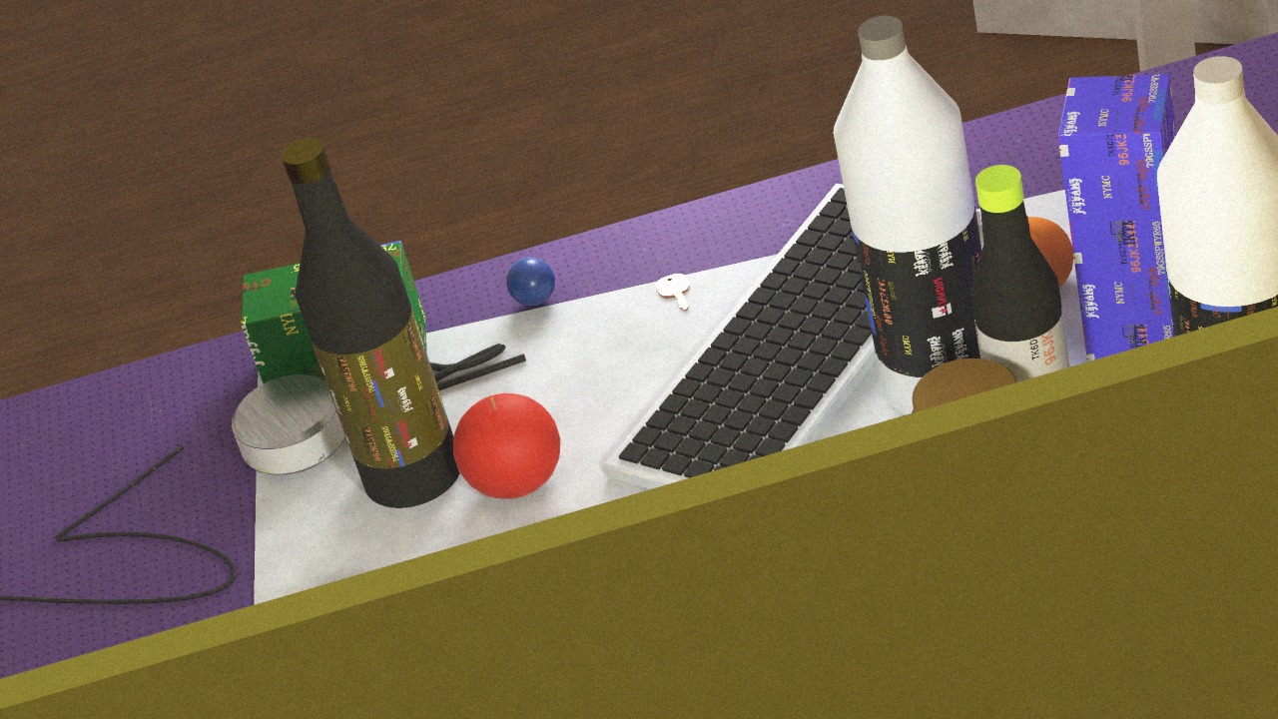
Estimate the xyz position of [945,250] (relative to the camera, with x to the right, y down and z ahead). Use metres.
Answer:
(0.212, -0.076, 1.894)

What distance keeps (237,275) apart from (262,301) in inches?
62.31

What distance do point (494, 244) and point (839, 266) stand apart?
1.549 meters

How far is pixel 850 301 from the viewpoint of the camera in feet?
6.840

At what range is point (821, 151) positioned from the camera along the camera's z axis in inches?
143.32

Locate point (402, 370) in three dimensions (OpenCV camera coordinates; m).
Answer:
(-0.169, 0.008, 1.960)

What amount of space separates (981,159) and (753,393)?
1.098ft

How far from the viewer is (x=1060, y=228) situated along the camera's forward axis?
6.734 ft

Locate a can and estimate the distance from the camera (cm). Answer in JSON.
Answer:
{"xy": [288, 424], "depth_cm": 207.8}

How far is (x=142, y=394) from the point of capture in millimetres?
2207

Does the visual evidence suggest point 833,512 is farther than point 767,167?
No

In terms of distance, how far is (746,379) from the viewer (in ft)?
6.685

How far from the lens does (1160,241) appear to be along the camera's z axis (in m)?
1.893

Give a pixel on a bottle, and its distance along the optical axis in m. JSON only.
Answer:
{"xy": [909, 212], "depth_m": 1.868}

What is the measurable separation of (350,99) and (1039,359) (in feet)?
7.398

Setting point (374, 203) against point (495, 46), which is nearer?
point (374, 203)

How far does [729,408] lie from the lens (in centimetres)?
201.6

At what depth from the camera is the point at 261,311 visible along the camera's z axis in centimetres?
212.3
